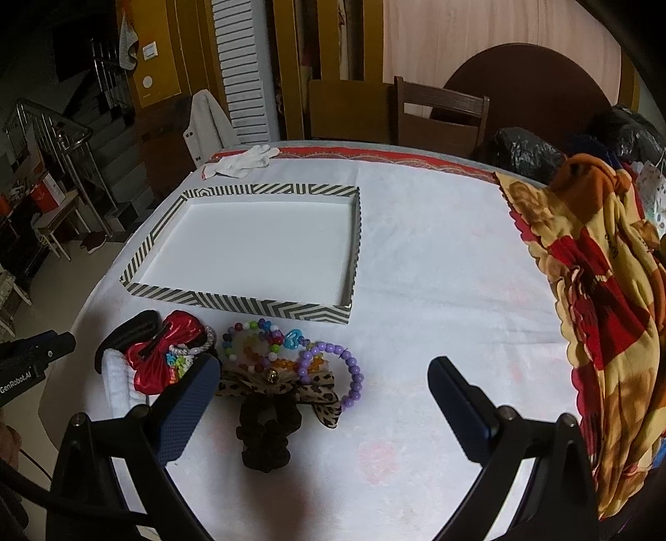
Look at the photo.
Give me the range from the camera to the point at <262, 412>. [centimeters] 21.0 cm
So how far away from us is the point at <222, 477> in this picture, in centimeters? 17.7 cm
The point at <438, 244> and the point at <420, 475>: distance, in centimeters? 30.6 cm
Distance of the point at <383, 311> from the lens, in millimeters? 285 mm
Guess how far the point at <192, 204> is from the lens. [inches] 17.3 in
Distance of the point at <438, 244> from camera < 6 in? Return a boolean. false
